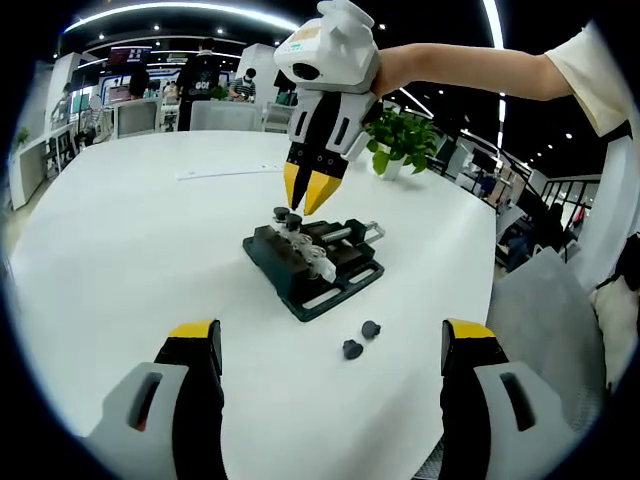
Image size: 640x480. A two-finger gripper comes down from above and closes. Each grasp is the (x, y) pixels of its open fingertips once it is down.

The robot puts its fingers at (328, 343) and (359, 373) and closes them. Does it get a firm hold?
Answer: No

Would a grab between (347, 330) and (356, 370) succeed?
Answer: Yes

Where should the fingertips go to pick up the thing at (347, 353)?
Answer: [[334, 337], [368, 362]]

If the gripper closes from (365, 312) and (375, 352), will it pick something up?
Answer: Yes

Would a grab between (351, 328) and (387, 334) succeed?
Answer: Yes

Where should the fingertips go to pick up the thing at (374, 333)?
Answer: [[354, 319], [385, 342]]

